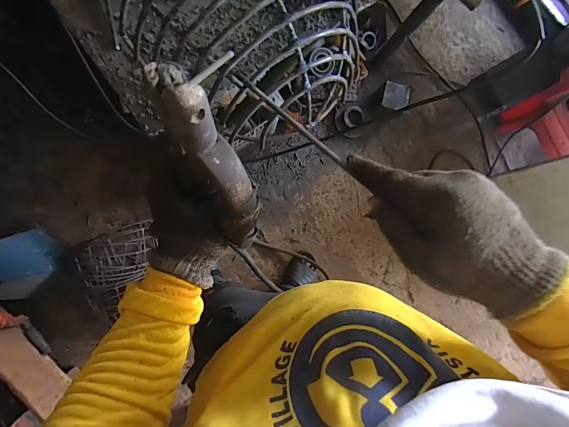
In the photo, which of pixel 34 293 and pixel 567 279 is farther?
pixel 34 293

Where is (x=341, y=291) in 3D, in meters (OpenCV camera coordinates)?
(0.060, 0.082, 0.357)

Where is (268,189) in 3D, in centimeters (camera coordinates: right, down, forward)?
(-6.0, -9.1, 128.9)

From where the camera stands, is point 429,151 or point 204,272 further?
point 429,151

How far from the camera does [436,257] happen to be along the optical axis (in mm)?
236

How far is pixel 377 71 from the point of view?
4.302ft

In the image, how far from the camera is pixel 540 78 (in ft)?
3.970

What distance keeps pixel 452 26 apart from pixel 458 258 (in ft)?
5.021

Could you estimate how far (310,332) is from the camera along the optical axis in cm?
29.2

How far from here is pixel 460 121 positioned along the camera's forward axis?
4.621ft

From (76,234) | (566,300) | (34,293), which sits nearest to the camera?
(566,300)

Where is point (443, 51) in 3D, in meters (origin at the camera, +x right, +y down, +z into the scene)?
(0.650, -0.664, 1.384)

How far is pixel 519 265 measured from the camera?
0.225 meters

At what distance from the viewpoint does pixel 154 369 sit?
0.972 feet

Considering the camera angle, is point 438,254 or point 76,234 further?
point 76,234

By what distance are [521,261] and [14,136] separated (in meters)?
1.436

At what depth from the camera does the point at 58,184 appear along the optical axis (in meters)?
1.172

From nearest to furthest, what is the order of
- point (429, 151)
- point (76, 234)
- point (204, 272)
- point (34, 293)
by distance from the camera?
point (204, 272), point (34, 293), point (76, 234), point (429, 151)

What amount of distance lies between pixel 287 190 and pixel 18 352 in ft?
3.215

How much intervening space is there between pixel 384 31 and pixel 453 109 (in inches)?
17.09

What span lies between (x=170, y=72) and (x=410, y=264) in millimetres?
208

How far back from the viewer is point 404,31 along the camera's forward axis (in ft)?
3.591

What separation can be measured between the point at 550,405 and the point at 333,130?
47.84 inches
